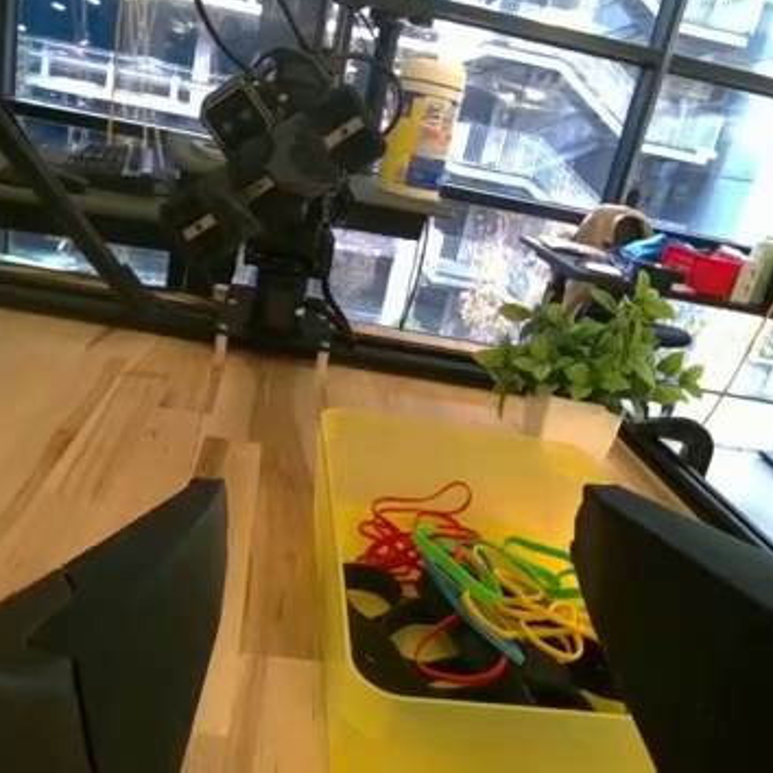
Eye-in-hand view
[request] In this image, is the yellow bin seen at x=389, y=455 less than 0.2 meters from the tips of the fingers? Answer yes or no.
[reply] No.
